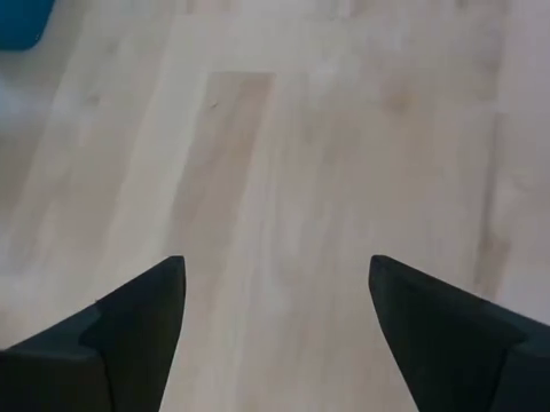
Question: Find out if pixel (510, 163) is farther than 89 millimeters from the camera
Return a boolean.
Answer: true

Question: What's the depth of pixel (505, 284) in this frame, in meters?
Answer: approx. 0.201 meters

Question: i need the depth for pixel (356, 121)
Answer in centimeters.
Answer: approx. 24.1 centimeters

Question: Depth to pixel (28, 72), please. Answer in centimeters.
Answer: approx. 32.0 centimeters

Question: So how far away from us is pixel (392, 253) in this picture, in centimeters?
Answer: approx. 21.6 centimeters

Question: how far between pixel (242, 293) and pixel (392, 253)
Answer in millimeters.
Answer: approx. 92 millimeters

